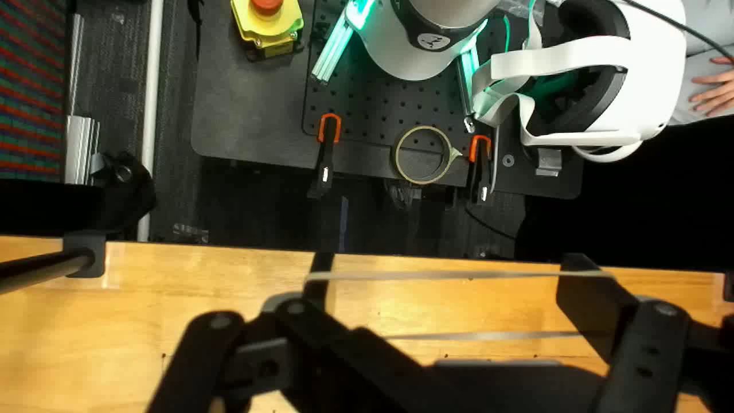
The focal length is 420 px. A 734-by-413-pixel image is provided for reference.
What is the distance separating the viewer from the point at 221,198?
144.9 cm

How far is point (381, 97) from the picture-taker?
2.030 ft

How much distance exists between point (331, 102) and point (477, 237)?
116.2 cm

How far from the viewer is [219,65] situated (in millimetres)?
575

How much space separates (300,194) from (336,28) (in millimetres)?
965

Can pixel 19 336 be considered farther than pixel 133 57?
No

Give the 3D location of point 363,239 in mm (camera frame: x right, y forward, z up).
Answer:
(-19, 1552, -113)

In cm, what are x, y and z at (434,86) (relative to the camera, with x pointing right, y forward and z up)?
(10.0, 63.7, 18.6)

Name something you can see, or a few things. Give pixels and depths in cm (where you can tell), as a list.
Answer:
- pale rubber band (441,276)
- emergency button (268,28): 53.7 cm
- tape roll (423,178): 62.9 cm
- white headset (659,69)

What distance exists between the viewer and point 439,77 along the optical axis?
63.8cm

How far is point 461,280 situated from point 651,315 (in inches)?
20.88

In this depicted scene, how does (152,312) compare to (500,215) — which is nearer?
(152,312)

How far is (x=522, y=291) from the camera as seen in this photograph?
25.27 inches

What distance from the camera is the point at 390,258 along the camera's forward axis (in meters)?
0.601

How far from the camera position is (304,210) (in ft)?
4.936

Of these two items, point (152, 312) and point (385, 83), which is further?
point (385, 83)

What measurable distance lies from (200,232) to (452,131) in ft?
3.550

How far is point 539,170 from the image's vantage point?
66.3cm
